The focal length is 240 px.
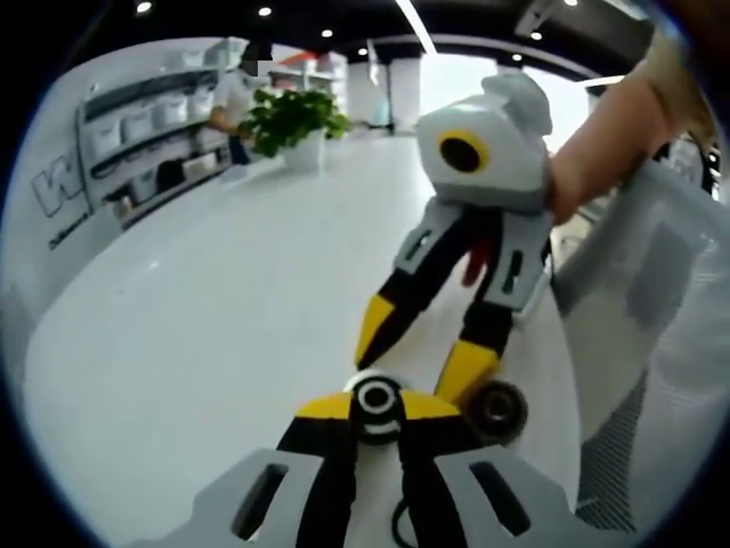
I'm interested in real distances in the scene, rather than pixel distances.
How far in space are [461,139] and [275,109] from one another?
0.712 meters

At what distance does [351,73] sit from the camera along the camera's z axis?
351.9 cm

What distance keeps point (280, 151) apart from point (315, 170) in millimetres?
138

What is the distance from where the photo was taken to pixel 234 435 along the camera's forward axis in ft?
0.380

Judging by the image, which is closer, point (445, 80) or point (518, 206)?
point (518, 206)

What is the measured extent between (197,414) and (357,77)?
537.2 centimetres

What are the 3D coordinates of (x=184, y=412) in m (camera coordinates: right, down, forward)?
(-0.142, 0.099, 0.122)

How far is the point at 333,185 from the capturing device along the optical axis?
0.520 meters

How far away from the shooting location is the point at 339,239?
1.012 ft

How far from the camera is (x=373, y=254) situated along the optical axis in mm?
275

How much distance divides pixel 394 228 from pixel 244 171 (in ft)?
2.671

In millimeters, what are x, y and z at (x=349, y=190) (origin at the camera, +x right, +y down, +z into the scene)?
(-48, -189, 479)

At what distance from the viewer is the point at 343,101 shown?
11.609 feet

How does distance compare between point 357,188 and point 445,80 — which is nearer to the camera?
point 357,188

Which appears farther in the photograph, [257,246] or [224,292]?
[257,246]

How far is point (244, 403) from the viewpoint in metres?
0.136

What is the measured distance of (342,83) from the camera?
3294 mm
